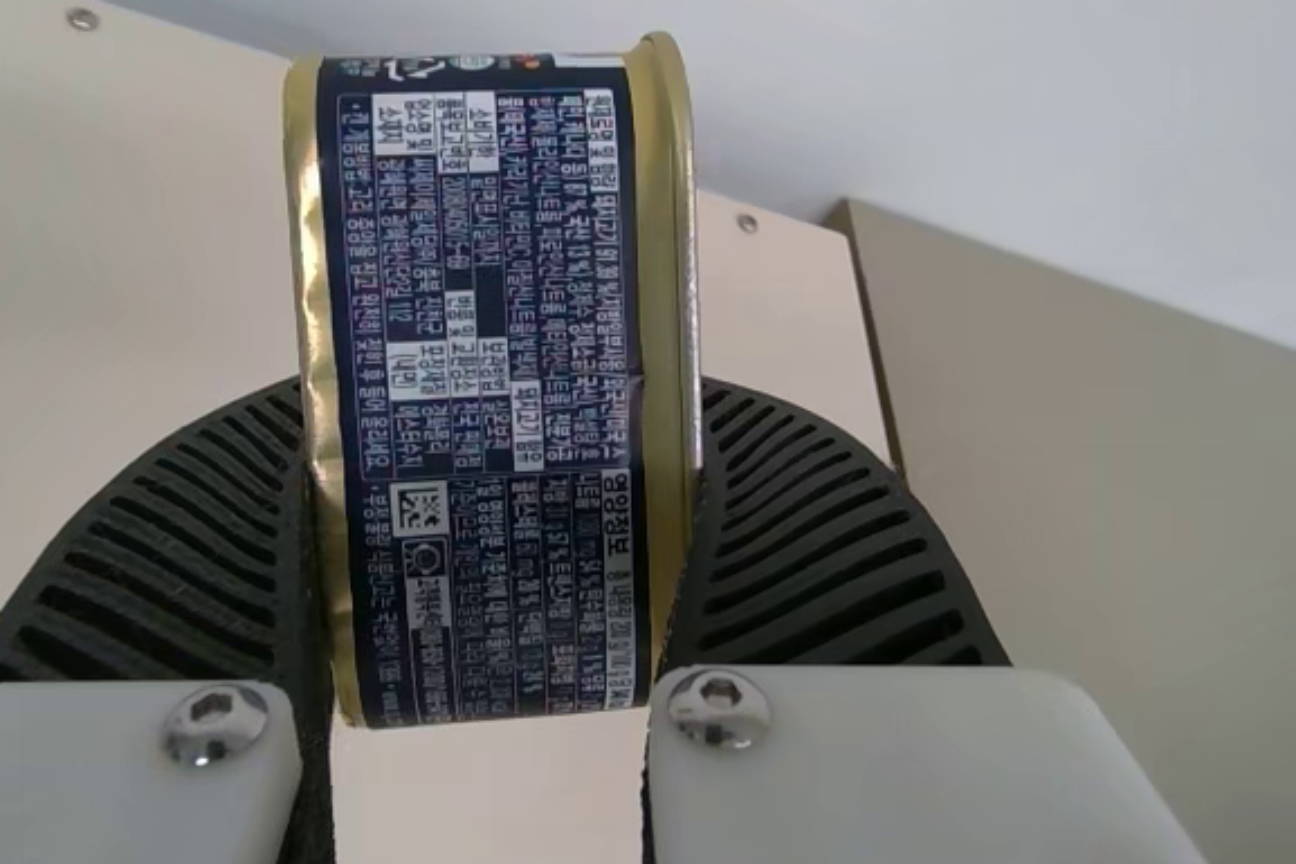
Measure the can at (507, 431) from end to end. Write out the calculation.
Real size: about 7.7 cm
Opposite edges: (482, 55), (527, 715)
Size in the image = sqrt((527 - 482)^2 + (715 - 55)^2) = 662 px
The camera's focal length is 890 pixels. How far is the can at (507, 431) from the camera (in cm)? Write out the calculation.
Distance = focal length * real size / size in the image = 890 * 7.7 / 662 = 10.4 cm
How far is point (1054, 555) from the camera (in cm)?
57.0
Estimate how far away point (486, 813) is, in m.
0.35
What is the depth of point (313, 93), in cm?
9.5
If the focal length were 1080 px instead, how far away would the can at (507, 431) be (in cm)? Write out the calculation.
Distance = focal length * real size / size in the image = 1080 * 7.7 / 662 = 12.6 cm
